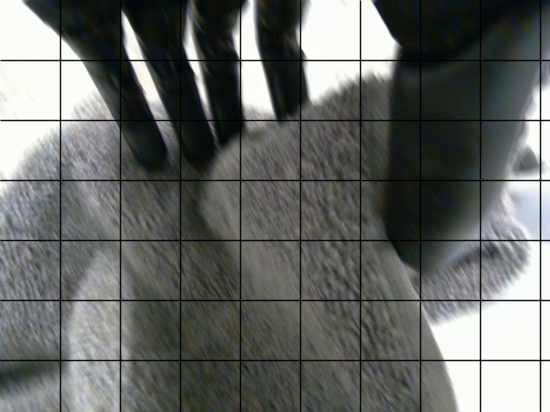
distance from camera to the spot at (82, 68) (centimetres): 56.6
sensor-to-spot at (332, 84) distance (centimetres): 72.6
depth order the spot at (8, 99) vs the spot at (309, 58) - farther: spot at (309, 58)
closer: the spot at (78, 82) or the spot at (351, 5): spot at (78, 82)
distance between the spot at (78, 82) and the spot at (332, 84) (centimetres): 46.0
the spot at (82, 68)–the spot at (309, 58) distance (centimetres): 40.5
